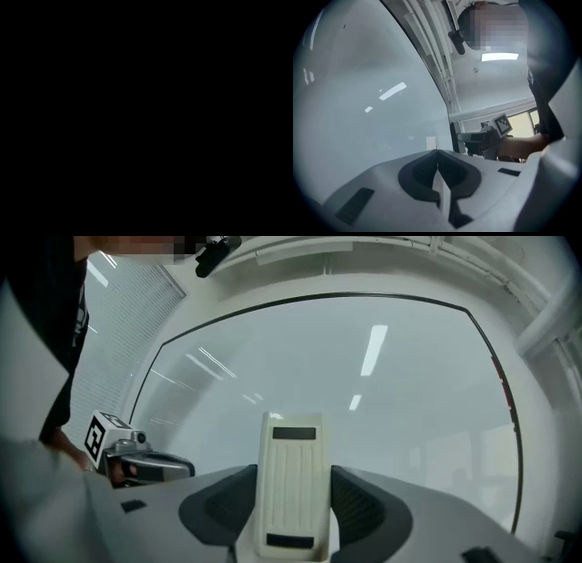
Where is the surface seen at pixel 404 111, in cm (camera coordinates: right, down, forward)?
(-7.0, -0.8, 13.2)

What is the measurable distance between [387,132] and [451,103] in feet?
8.61

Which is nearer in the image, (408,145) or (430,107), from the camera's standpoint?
(408,145)

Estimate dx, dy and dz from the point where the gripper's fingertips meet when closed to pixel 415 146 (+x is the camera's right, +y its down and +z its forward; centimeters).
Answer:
(-5.9, 1.7, 3.7)

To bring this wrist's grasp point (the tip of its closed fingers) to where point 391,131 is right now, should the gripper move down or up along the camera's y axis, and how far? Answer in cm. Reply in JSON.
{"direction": "up", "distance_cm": 2.8}

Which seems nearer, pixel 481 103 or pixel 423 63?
pixel 423 63

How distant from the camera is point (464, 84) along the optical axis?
8.879 feet

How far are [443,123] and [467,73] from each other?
8.352 ft

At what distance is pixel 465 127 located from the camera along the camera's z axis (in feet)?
7.66

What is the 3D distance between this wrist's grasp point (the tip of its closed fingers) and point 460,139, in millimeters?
116

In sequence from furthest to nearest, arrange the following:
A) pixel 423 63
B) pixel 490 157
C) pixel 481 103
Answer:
pixel 481 103, pixel 423 63, pixel 490 157

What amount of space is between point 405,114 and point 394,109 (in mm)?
29

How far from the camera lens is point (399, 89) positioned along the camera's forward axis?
0.419 feet

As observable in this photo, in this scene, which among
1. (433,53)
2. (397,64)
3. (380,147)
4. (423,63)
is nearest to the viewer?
(380,147)

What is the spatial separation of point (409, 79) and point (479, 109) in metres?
2.12

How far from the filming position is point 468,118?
7.567 feet

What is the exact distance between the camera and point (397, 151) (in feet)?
0.31

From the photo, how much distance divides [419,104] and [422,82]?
4.41 inches

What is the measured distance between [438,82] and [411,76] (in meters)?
2.43

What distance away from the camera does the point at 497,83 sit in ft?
7.97

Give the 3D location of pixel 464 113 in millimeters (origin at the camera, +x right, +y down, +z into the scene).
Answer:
(807, -64, 1949)

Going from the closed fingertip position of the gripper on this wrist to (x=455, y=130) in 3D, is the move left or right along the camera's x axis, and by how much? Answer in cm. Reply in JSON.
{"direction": "right", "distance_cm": 5.3}

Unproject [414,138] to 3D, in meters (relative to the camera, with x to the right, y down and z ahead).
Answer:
(-0.054, 0.052, 0.151)

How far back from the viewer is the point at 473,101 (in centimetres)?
246.5

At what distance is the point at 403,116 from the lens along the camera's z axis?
0.13 m

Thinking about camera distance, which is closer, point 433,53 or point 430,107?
point 430,107

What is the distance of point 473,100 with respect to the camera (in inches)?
97.82
